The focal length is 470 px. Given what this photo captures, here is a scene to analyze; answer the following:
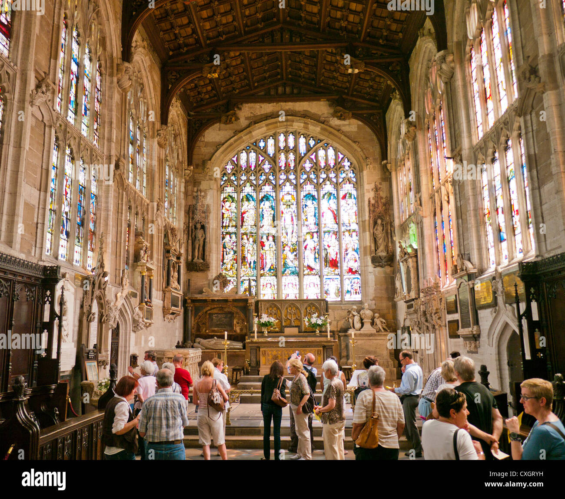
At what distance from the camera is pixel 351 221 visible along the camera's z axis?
20.9 meters

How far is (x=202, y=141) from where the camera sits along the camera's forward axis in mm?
21109

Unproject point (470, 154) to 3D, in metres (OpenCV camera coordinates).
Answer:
(4.59, -2.33, 11.50)

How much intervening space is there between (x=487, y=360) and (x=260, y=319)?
9499 millimetres

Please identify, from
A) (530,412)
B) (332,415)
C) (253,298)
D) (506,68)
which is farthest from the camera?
(253,298)

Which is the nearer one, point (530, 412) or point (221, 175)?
point (530, 412)

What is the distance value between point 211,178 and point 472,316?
1328cm

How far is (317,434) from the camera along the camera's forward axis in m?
8.49

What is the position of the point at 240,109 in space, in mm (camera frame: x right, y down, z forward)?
(-1882, -6335, 21359)

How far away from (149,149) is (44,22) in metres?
6.85

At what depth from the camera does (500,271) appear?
9.55m

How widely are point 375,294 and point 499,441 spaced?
14.5 metres

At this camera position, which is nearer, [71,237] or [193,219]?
[71,237]

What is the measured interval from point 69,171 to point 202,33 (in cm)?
839

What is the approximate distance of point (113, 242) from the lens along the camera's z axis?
475 inches

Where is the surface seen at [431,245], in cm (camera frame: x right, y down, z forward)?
(482, -12, 1521)

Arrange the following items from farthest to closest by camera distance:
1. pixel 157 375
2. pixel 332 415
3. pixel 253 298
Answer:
1. pixel 253 298
2. pixel 332 415
3. pixel 157 375

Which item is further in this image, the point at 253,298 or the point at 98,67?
the point at 253,298

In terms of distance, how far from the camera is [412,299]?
16.4 meters

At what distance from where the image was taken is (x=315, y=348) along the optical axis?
52.4 feet

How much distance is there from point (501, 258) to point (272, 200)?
1238 centimetres

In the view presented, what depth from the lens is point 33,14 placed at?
8.52 metres

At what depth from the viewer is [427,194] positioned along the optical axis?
604 inches
